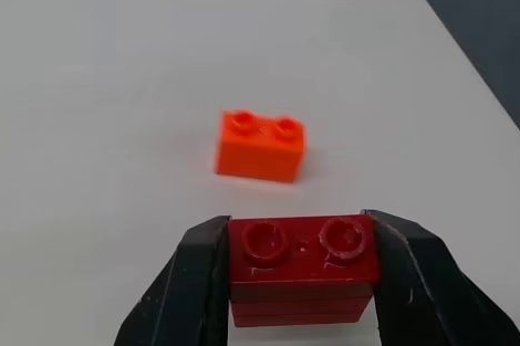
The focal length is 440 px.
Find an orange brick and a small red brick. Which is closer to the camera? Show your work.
Orange brick: pixel (260, 144), depth ≈ 15.9 cm
Small red brick: pixel (302, 264), depth ≈ 8.7 cm
Compare the depths: 8.7 < 15.9
Closer: small red brick
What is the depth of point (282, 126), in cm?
16.6
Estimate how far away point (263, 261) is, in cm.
8.6
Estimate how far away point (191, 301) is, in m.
0.066
